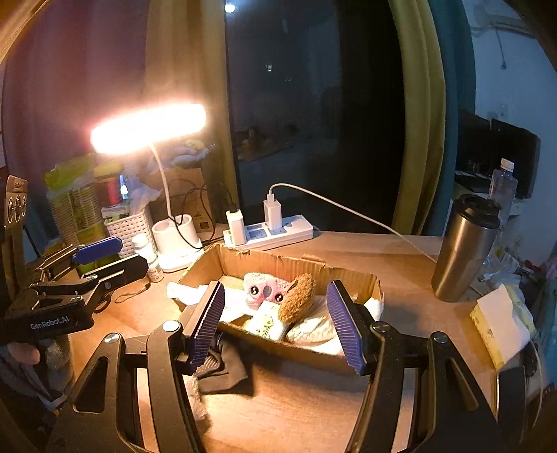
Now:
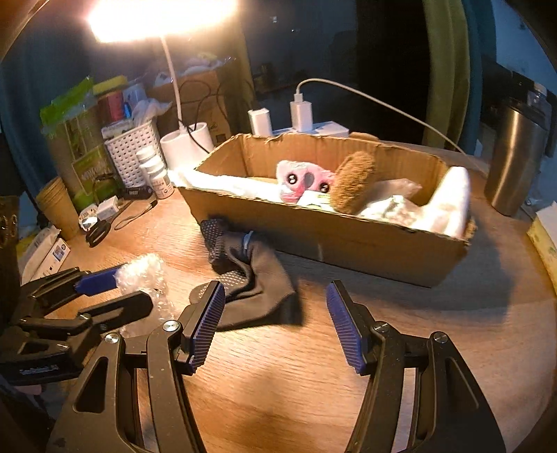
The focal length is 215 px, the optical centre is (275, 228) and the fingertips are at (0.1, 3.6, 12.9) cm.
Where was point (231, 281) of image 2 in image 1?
[208, 364]
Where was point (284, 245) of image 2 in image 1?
[245, 343]
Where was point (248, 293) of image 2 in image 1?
[218, 372]
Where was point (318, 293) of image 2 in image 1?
[266, 376]
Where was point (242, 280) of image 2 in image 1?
[215, 364]
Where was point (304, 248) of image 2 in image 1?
[257, 348]
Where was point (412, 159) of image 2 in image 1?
[351, 277]
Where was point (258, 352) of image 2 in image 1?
[225, 409]
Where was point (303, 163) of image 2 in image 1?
[264, 276]
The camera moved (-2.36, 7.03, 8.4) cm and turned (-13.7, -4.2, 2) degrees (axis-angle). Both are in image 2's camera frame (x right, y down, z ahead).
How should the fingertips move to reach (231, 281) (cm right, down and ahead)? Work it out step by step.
Same point in image 1: (208, 364)
Lens distortion: too large to triangulate
Depth: about 17.6 cm
Right of the camera: about -3.7 cm
Down from the camera: about 4.5 cm
Offset = (right, down, depth) - fingertips = (-3.7, 4.5, 17.6) - (0.1, 3.6, 12.9) = (-3.8, 0.9, 4.7) cm
Would closing now pinch that exact spot? no
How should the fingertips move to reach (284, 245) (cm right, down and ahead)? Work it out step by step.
Same point in image 1: (245, 343)
Lens distortion: too large to triangulate
Depth: about 19.1 cm
Right of the camera = (x - centre x) * depth / focal length = (284 - 275) * 19.1 / 215 = 0.8 cm
Down from the camera = (y - centre y) * depth / focal length = (245 - 228) * 19.1 / 215 = 1.5 cm
Offset = (right, down, depth) - fingertips = (0.8, 1.5, 19.1) - (0.1, 3.6, 12.9) = (0.7, -2.1, 6.2) cm
Would closing now pinch that exact spot? no
